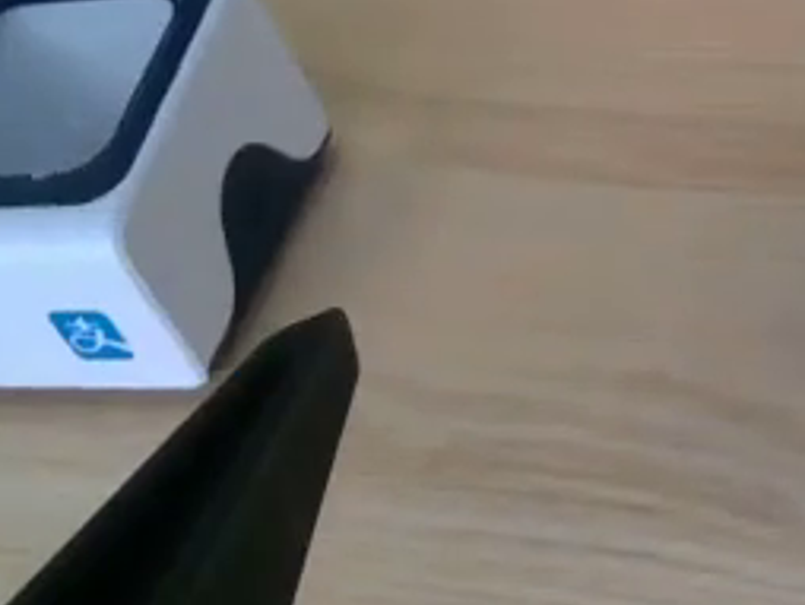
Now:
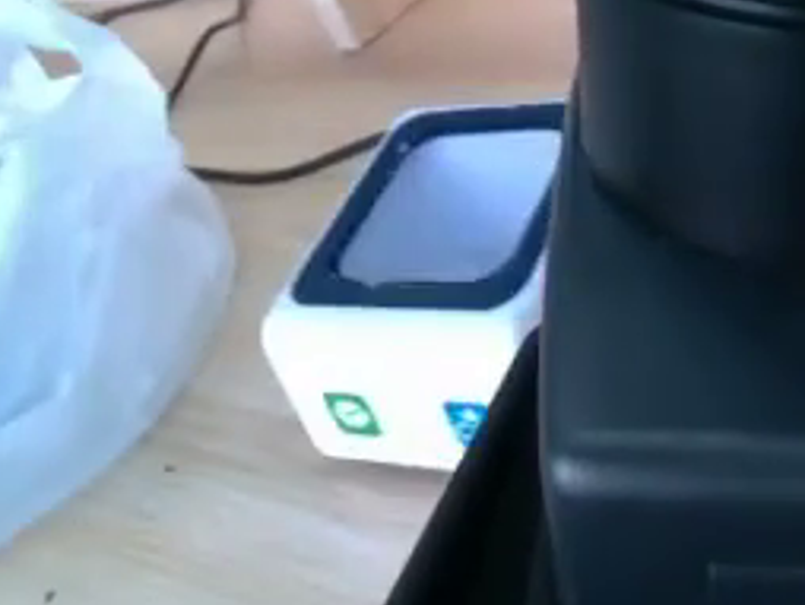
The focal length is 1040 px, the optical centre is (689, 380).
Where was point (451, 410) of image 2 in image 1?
[60, 320]
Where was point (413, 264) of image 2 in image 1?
out of view
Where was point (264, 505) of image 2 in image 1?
out of view
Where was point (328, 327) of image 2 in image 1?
out of view
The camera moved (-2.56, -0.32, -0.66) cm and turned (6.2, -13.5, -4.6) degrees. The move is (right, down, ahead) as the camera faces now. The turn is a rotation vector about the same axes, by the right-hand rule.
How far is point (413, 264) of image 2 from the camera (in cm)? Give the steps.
In image 1: out of view, so can't triangulate
Depth ≈ 30.9 cm
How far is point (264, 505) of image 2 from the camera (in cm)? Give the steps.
In image 1: out of view, so can't triangulate
Depth ≈ 33.3 cm
